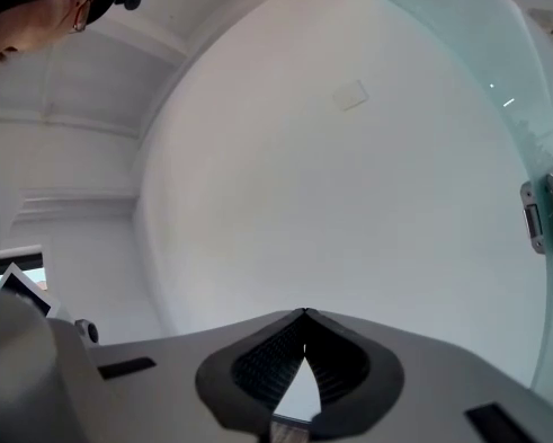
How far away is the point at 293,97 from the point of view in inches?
21.15

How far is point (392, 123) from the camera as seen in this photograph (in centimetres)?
37.6

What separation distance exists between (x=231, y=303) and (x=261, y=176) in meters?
0.588

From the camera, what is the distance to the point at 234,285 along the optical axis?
0.731 m

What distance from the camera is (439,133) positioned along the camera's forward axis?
1.005ft

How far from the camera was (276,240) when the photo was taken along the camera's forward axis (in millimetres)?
597

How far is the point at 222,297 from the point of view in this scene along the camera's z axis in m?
0.788

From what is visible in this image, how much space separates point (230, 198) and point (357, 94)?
0.607 m

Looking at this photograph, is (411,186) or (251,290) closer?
(411,186)

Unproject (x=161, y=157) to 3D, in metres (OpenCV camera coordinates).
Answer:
(-0.847, -0.461, 1.120)

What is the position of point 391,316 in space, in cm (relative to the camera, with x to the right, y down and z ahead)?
(33.3, 28.6, 39.2)

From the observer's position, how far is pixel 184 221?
3.065ft

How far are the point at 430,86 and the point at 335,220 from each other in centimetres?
52.3

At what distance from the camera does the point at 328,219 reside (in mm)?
492

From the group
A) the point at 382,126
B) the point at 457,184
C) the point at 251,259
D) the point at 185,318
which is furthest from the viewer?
the point at 185,318

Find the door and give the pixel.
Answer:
(476, 60)

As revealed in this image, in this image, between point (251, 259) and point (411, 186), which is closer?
point (411, 186)

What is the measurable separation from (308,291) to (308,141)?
49.9 cm
